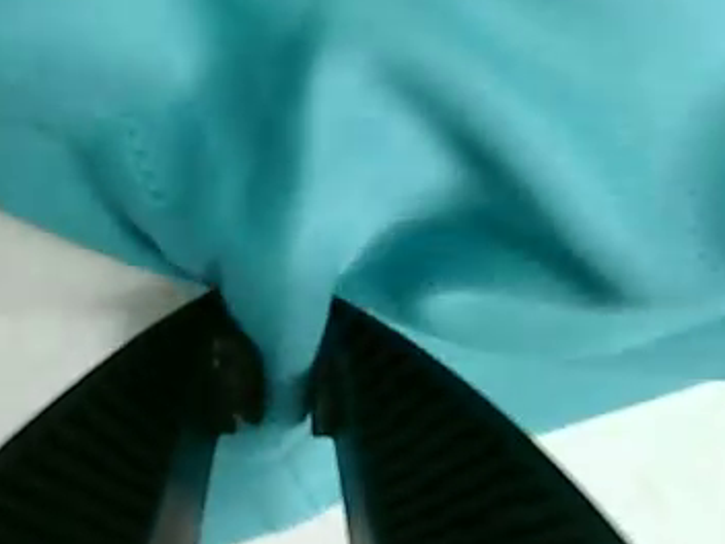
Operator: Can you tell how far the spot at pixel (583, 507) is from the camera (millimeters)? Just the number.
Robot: 92
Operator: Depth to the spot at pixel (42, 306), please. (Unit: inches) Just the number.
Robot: 4.9
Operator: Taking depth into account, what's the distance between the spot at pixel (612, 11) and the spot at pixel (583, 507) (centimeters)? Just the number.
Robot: 6.0
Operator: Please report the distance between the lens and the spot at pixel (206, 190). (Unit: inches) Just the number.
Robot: 4.6
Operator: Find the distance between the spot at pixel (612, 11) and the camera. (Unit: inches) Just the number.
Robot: 4.5
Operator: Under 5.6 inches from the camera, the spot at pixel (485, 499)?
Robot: yes
